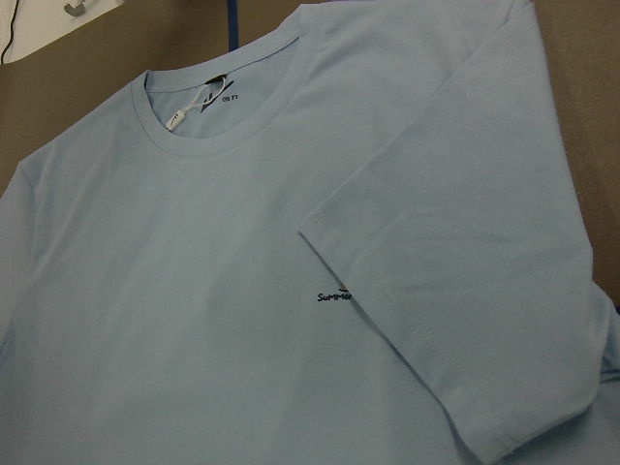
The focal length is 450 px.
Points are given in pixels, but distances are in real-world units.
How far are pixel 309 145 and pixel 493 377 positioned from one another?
0.195 m

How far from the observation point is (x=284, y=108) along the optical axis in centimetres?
35.1

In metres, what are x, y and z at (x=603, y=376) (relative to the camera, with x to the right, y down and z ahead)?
(0.141, 0.070, 0.215)

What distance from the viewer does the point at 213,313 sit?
31.9 centimetres

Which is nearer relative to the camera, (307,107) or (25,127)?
(307,107)

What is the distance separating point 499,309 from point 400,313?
0.054m

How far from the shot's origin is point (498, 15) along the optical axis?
0.301 meters

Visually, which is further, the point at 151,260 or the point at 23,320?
the point at 23,320

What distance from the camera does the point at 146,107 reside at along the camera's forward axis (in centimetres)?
41.7

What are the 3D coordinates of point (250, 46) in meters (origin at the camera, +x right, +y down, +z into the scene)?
(-0.053, -0.160, 0.387)

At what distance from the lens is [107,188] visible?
0.406 m

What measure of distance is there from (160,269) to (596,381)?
29.2cm

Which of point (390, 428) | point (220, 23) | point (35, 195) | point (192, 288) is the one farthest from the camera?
point (35, 195)

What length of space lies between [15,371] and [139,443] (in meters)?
0.154

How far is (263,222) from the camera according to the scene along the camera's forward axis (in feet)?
1.068

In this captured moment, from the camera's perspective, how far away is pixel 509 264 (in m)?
0.246

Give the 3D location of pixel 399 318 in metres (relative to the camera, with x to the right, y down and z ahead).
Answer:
(0.052, 0.051, 0.261)

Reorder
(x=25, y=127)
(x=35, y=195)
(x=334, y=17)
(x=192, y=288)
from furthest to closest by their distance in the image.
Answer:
(x=25, y=127), (x=35, y=195), (x=334, y=17), (x=192, y=288)

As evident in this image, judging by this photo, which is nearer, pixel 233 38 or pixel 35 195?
pixel 233 38

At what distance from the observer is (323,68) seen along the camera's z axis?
348 millimetres

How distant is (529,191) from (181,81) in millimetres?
309

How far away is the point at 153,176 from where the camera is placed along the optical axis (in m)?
0.386

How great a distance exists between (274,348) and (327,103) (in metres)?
0.181
